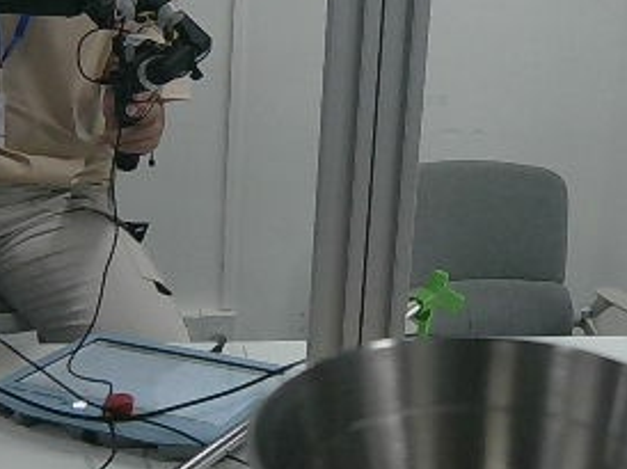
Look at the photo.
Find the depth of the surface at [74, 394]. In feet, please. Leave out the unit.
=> 3.7
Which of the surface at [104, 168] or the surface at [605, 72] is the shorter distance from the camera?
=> surface at [104, 168]
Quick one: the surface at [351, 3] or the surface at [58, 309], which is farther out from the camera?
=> surface at [58, 309]
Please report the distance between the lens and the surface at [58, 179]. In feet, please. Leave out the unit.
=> 5.6
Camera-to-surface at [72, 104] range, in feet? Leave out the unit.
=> 5.8
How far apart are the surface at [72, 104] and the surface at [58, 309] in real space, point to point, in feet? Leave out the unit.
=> 1.2
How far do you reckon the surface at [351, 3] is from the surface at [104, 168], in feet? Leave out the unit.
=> 3.9
